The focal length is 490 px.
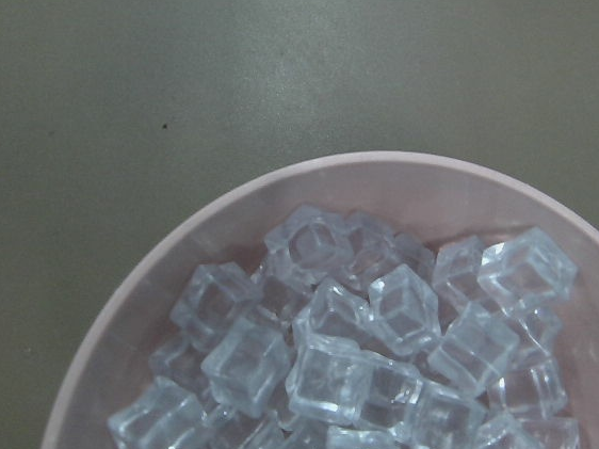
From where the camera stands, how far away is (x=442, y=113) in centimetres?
27.3

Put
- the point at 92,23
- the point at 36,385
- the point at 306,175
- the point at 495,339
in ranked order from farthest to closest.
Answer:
the point at 92,23 > the point at 36,385 > the point at 495,339 > the point at 306,175

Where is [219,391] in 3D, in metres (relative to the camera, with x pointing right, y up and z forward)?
(-0.028, -0.057, 0.170)

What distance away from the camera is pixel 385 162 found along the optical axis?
158 millimetres

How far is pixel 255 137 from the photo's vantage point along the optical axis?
10.13 inches

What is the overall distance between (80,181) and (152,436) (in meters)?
0.134

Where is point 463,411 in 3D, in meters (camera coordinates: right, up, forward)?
(0.059, -0.067, 0.179)

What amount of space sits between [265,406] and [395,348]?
5.2 centimetres

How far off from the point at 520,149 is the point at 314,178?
0.546 ft

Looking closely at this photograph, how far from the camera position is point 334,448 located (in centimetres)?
16.5

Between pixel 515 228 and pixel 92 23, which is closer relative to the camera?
pixel 515 228

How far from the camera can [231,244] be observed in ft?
0.577

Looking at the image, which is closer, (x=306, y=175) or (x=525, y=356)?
(x=306, y=175)

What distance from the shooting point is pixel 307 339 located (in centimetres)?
17.7

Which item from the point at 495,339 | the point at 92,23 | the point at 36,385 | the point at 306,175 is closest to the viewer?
the point at 306,175

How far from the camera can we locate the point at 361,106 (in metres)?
0.268

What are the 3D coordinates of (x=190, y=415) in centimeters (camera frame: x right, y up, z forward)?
(-3.7, -6.5, 16.9)

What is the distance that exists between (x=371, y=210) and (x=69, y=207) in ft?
0.485

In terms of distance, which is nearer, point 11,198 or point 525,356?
point 525,356

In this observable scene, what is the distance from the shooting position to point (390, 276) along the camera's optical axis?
0.623 feet

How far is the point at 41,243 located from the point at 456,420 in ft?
0.648

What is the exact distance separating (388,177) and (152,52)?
0.530ft

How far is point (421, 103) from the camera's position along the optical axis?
272mm
